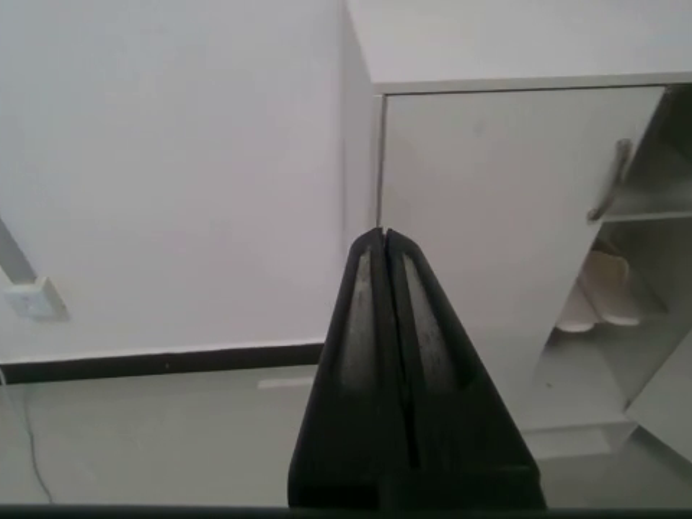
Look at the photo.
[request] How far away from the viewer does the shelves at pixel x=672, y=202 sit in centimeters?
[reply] Around 65.8 cm
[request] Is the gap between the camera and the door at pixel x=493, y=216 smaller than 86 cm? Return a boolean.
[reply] True
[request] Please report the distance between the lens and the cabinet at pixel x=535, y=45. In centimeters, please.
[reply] Around 48.9 cm
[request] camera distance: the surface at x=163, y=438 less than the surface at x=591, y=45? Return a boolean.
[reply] False
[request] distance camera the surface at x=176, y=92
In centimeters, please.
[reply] Around 70.0 cm
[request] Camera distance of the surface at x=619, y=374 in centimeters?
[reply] Around 95.8 cm
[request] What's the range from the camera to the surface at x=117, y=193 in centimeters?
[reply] Around 79.3 cm
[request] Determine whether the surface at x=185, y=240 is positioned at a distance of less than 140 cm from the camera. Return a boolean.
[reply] True
